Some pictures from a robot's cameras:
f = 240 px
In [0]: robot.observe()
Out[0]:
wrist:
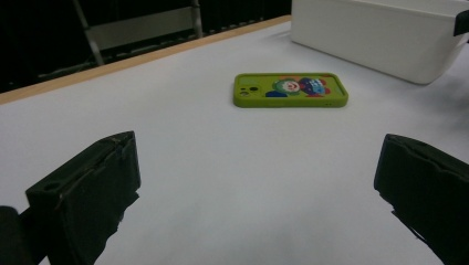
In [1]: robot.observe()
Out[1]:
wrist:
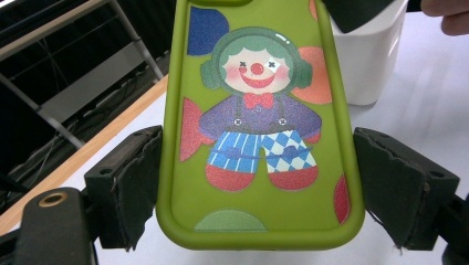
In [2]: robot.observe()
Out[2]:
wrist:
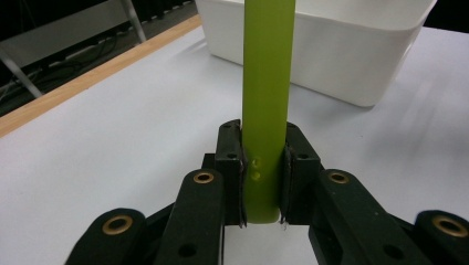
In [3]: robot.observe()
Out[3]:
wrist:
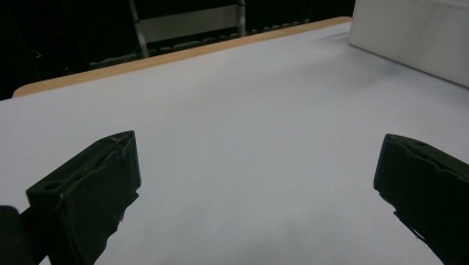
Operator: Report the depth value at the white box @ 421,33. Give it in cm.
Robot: 34.2
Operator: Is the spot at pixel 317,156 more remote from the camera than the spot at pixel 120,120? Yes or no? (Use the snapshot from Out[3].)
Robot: No.
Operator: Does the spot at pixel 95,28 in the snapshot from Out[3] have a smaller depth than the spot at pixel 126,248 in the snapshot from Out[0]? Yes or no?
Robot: No.
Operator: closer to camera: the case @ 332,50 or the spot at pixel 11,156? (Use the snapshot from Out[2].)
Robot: case @ 332,50
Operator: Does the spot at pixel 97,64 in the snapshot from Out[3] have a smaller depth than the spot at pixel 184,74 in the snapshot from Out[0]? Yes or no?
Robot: No.
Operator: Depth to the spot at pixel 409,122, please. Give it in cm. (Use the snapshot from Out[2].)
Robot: 25.2
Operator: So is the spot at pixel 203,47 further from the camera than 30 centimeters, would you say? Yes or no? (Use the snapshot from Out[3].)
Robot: Yes.
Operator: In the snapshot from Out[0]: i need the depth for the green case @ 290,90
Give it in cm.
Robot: 32.7
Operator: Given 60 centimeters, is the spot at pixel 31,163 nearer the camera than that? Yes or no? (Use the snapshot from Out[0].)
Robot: Yes.
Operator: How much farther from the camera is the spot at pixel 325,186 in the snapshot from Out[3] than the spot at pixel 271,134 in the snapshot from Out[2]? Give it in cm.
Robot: 12.1
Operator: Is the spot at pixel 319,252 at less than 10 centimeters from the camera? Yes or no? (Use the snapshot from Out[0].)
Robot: No.
